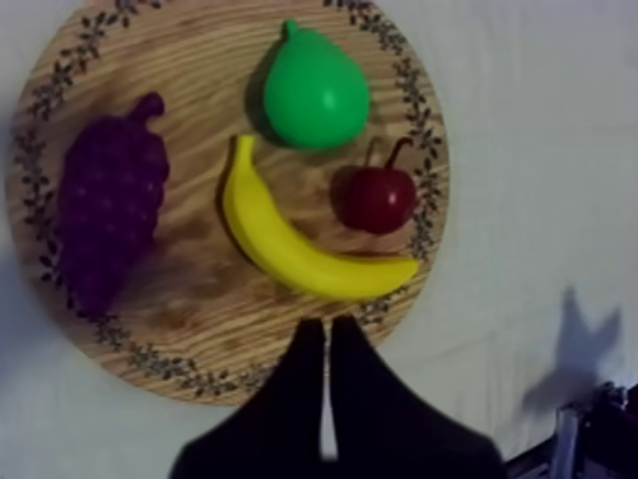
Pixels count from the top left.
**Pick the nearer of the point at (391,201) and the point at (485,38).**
The point at (391,201)

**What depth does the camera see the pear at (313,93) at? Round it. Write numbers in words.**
Thirty centimetres

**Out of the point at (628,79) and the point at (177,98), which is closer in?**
The point at (177,98)

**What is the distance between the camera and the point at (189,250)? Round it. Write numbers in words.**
Thirty-four centimetres

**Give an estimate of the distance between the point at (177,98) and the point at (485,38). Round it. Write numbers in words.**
Twenty-nine centimetres

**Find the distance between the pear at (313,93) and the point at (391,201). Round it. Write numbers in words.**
Nine centimetres

